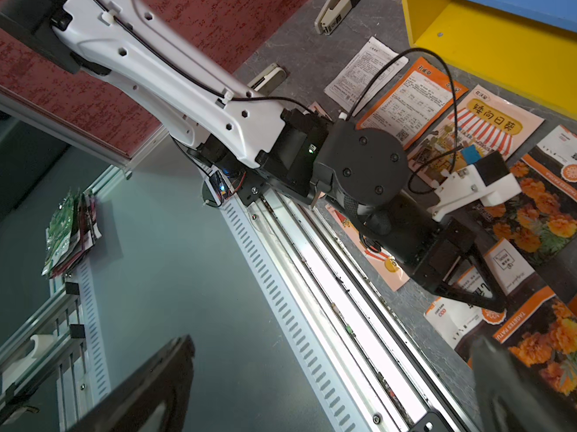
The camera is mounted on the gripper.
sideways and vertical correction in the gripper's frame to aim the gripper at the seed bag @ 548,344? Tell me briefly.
The gripper should go 21.5 cm right and 16.8 cm down.
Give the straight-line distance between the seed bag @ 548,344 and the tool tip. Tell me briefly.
roughly 30.3 cm
